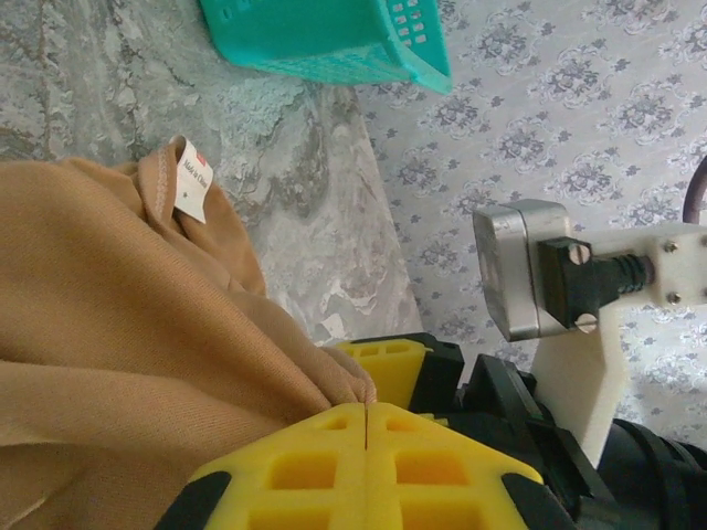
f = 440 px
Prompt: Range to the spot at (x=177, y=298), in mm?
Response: I'd say 109 mm.

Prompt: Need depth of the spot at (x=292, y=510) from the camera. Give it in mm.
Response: I'd say 58 mm.

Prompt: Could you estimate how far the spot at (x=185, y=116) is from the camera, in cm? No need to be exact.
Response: Its depth is about 21 cm.

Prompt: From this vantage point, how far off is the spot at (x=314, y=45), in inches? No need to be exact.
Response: Roughly 9 in from the viewpoint.

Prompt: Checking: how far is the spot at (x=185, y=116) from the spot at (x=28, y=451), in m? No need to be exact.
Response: I get 0.16 m.

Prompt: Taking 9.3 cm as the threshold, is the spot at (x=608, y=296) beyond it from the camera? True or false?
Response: True.

